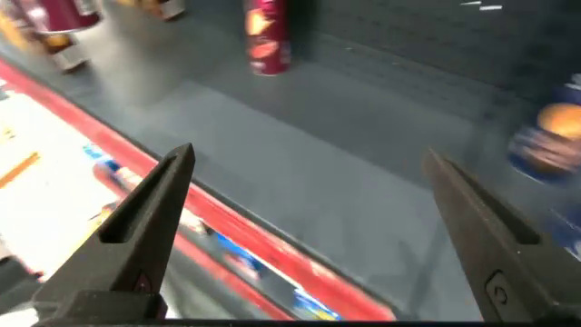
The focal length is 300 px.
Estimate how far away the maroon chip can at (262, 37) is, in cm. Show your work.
True span ≈ 5.9 cm
Endpoints: (247, 39), (288, 35)
Span in the image = √((288 - 247)² + (39 - 35)²) = 41 px
Depth = focal length · true span / span in the image = 300 · 5.9 / 41 = 43.2 cm
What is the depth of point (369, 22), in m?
0.387
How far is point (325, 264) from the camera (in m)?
0.282
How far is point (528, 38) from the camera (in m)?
0.313
